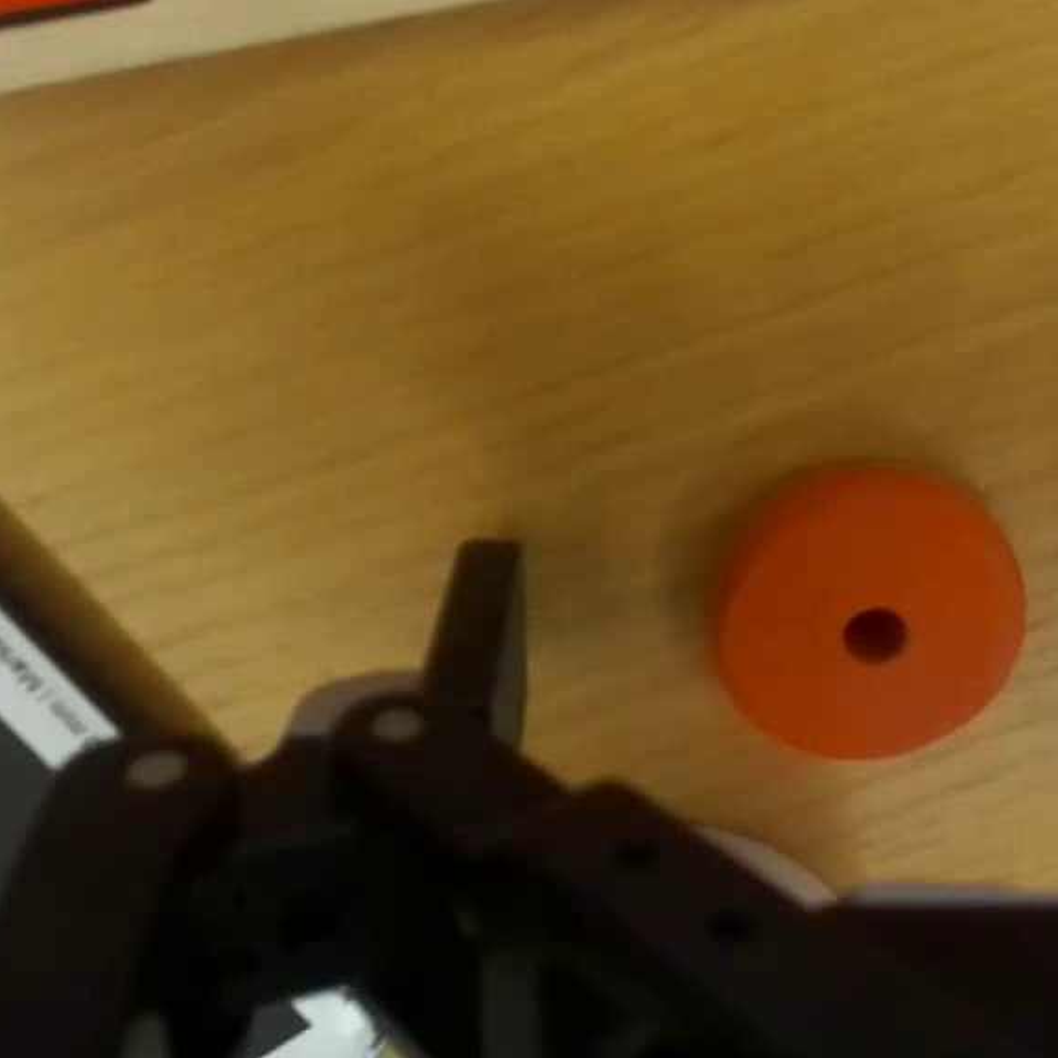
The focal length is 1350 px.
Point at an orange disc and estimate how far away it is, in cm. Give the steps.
Location: (872, 583)
Opposite edges: (717, 612), (1023, 612)
Apparent size = 1023 - 717 = 306 px
Real size ~ 3.6 cm
Distance = focal length * real size / apparent size = 1350 * 3.6 / 306 = 15.9 cm
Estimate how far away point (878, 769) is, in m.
0.177
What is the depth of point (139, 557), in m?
0.160
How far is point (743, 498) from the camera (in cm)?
16.1
